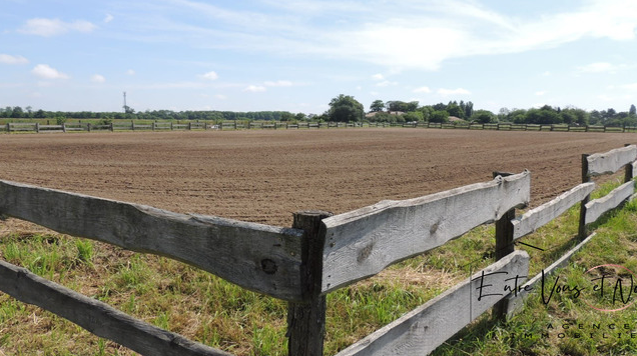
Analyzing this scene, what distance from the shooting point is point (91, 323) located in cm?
291

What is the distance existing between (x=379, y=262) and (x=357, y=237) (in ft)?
0.95

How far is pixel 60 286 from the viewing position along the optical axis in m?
3.19

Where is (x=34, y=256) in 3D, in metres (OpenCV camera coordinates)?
(-3.09, 0.85, 4.86)

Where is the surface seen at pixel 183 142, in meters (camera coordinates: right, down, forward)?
(-8.69, -2.29, 28.82)

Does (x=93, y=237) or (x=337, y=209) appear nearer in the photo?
(x=93, y=237)

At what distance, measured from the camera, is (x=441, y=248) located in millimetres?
5932

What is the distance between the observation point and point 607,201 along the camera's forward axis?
21.4 feet

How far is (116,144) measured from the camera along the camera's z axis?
25110mm

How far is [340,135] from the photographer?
43564 millimetres

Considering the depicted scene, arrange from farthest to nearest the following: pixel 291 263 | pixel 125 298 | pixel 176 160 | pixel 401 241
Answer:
pixel 176 160
pixel 125 298
pixel 401 241
pixel 291 263

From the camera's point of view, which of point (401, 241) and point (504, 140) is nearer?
point (401, 241)

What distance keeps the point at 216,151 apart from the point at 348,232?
21160mm

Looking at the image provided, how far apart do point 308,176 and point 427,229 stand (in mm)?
11061

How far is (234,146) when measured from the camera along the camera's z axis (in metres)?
25.9

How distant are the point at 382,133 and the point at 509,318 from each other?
155 ft

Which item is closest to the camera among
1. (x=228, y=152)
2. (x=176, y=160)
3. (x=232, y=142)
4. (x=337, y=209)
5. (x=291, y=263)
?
(x=291, y=263)

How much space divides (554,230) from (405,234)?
520cm

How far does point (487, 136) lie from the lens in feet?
149

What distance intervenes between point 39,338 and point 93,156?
16.6m

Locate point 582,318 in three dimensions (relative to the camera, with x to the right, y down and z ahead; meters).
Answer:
(2.22, 1.19, 3.86)

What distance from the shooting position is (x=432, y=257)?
550 cm

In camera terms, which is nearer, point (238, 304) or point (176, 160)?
point (238, 304)
